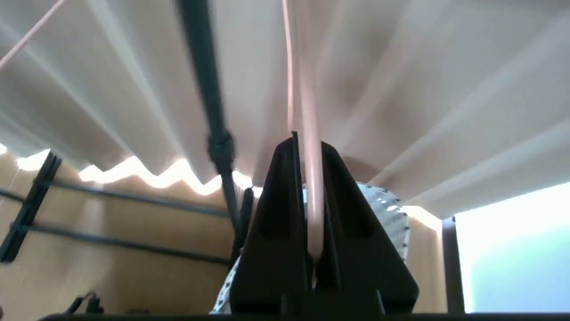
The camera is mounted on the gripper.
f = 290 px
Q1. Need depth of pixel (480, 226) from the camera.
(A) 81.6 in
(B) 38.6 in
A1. B

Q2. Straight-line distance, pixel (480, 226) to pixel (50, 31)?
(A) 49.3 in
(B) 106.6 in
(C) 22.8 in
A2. A

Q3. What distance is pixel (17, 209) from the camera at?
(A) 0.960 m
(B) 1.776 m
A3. A

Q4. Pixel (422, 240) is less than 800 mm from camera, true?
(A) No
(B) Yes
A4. A

